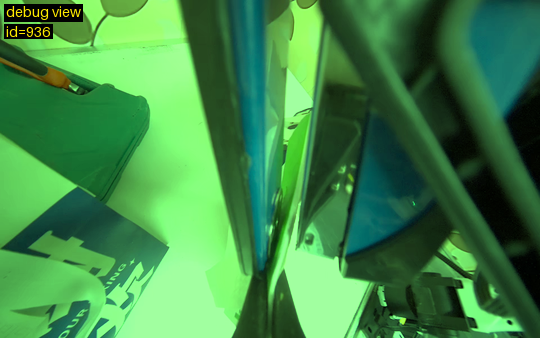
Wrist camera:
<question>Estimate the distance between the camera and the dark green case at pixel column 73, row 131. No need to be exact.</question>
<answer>25 cm</answer>
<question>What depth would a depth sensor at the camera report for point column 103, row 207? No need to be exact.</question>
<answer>14 cm</answer>
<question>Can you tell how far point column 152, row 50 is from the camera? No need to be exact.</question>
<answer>43 cm</answer>
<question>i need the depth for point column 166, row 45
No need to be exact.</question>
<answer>46 cm</answer>
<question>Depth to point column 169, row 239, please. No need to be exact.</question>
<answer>30 cm</answer>
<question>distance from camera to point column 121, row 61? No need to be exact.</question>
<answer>39 cm</answer>
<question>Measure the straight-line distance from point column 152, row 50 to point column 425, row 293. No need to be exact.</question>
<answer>72 cm</answer>
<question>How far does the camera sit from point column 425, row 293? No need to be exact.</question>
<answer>33 cm</answer>
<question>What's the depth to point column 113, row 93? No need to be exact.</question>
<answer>30 cm</answer>
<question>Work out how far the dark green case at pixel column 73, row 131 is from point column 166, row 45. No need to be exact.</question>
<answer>31 cm</answer>
